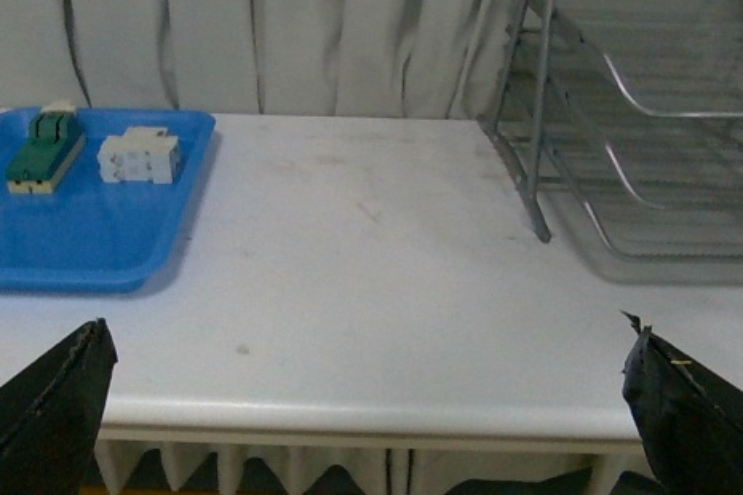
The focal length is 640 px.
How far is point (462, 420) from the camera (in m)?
0.410
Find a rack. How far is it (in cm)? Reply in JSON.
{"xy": [679, 67], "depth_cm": 68.8}
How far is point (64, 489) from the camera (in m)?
0.086
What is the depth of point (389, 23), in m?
0.705
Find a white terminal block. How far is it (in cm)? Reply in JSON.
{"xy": [147, 152], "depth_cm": 64.3}
